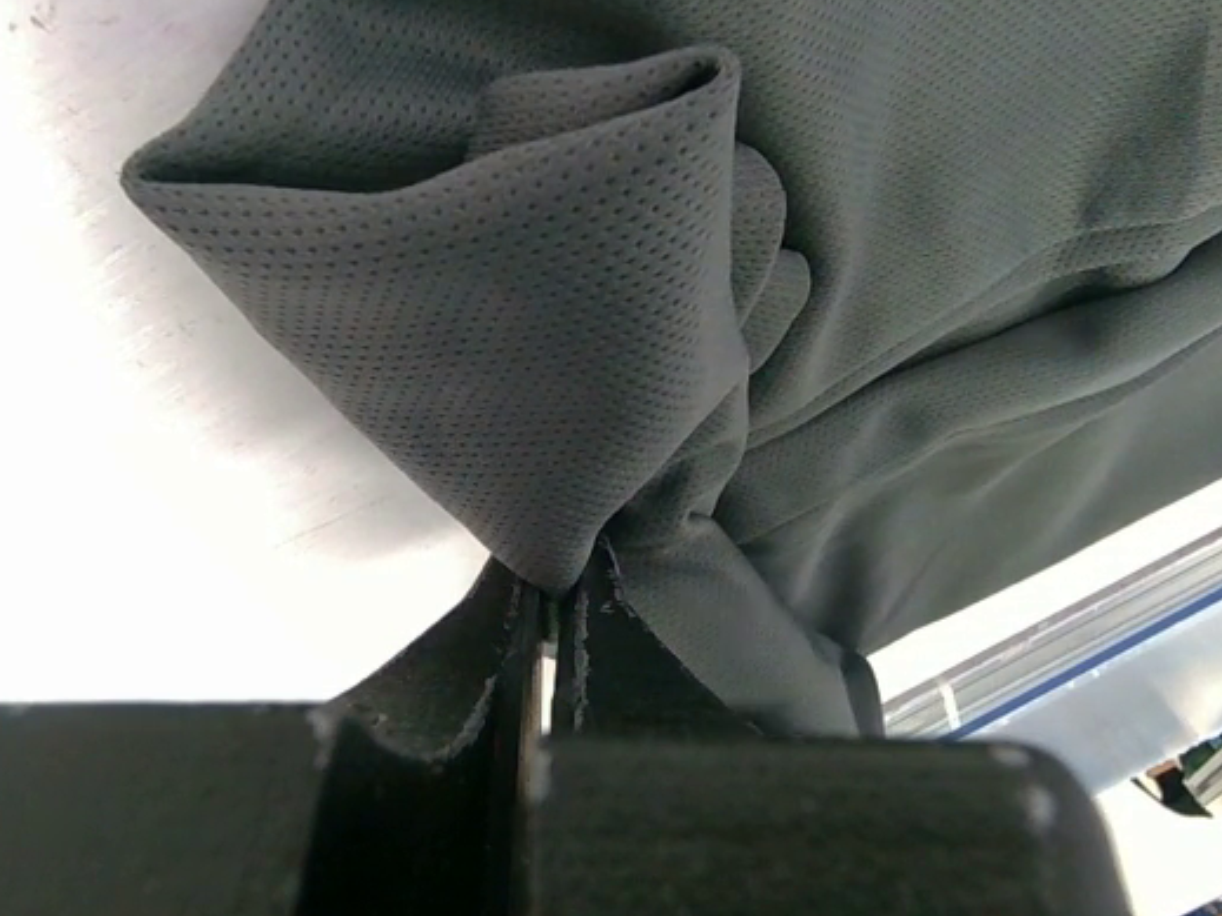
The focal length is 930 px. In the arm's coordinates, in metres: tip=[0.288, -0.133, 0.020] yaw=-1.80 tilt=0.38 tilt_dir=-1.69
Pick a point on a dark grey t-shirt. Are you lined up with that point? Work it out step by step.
Dark grey t-shirt: pixel (837, 239)
Going straight down, the gripper lands at: (542, 496)
Gap right in the image: about 0.044 m
Gap up in the image: about 0.046 m
Image right, in the arm's axes = (cos(yaw), sin(yaw)) = (cos(-1.80), sin(-1.80)) = (-0.227, -0.974)
Image up, in the arm's axes = (-sin(yaw), cos(yaw)) = (0.974, -0.227)
Move = gap right * image right + gap up * image up = 0.044 * (-0.227, -0.974) + 0.046 * (0.974, -0.227) = (0.035, -0.053) m
Goal = tip + move = (0.288, -0.133) + (0.035, -0.053) = (0.323, -0.186) m
Distance to move = sqrt(0.035^2 + (-0.053)^2) = 0.064 m
Lined up (within 0.02 m)? 0.064 >= 0.02, so no
